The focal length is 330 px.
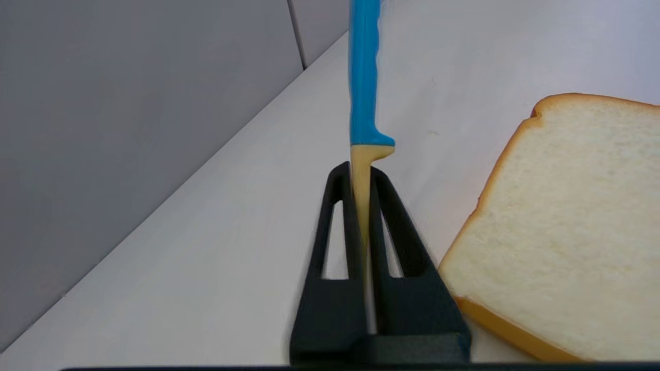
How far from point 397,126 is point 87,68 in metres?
0.16

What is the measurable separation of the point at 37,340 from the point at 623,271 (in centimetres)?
26.4

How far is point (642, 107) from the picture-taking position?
156mm

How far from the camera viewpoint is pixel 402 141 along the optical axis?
0.20 metres

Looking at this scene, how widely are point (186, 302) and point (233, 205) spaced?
5.9cm

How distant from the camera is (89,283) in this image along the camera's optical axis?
0.18 metres

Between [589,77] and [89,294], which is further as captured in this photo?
[589,77]

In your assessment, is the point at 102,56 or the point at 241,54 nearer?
the point at 102,56

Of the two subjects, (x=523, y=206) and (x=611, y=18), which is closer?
(x=523, y=206)

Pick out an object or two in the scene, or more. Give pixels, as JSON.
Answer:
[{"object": "spoon", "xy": [364, 93]}]

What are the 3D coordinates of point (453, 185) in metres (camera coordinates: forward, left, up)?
(0.183, -0.065, 0.002)

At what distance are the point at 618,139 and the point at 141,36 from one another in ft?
0.74

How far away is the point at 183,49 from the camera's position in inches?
6.92

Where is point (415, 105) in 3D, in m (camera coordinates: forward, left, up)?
(0.221, -0.054, 0.056)

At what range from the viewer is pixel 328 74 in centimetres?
25.2

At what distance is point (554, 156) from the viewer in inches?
5.84

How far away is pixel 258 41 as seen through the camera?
0.21 metres

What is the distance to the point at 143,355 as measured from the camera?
0.514ft
